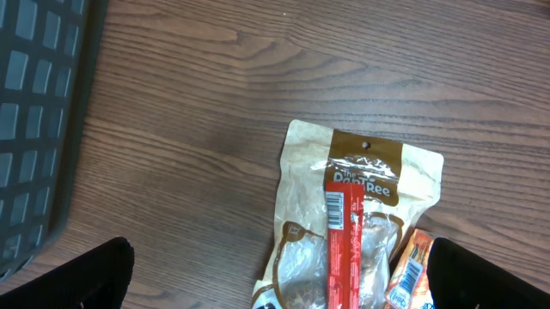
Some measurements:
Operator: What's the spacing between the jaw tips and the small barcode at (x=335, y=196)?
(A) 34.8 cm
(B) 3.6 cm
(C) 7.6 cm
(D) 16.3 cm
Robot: D
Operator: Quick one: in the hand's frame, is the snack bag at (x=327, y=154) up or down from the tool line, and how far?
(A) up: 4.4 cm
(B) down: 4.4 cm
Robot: B
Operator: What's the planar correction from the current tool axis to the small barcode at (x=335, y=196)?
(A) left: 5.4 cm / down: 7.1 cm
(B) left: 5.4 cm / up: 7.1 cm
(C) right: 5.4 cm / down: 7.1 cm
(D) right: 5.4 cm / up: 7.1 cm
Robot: C
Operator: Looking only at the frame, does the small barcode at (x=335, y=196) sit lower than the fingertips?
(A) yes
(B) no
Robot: B
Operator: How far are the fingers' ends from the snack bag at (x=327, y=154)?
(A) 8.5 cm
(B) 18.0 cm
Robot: B
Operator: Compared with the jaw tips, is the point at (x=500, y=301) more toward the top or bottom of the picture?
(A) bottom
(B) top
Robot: A
